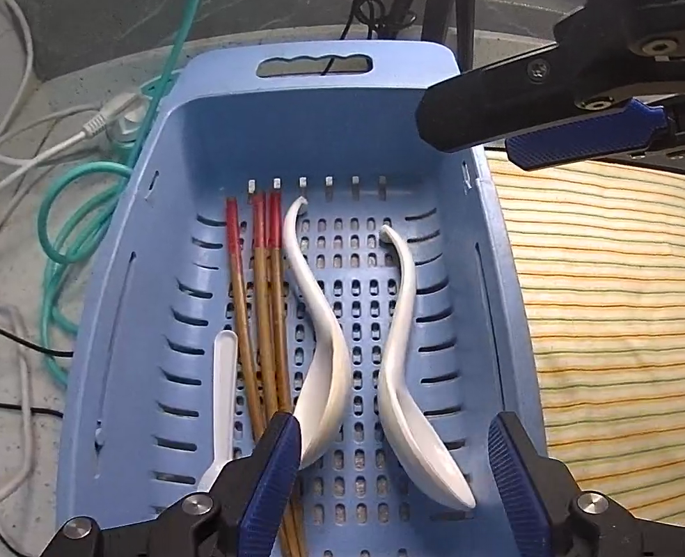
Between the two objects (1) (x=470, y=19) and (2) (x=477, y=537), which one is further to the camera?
(1) (x=470, y=19)

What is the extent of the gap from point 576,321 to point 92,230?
12.68 inches

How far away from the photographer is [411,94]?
0.232 m

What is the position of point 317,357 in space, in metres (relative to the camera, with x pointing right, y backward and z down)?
(-0.012, -0.206, 0.038)

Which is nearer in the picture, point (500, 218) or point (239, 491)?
point (239, 491)

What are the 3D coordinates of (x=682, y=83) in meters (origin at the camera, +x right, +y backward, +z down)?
(0.064, -0.058, -0.041)

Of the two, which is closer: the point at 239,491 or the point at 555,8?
the point at 239,491

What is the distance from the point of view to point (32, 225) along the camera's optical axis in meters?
0.302

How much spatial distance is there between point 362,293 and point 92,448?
0.532ft

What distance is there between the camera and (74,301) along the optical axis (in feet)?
0.855

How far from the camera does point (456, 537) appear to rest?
16.8 centimetres

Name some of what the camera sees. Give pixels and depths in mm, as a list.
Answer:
- small white plastic spork [222,398]: 213 mm
- striped cloth [647,278]: 214 mm
- blue slotted basket [333,56]: 253 mm

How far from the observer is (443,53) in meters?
0.252

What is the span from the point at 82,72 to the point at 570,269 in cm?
48.0

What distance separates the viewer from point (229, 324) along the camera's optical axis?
0.235m

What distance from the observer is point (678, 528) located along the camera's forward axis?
0.182 feet

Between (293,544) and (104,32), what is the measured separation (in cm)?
45.3

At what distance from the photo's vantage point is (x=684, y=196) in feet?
0.817
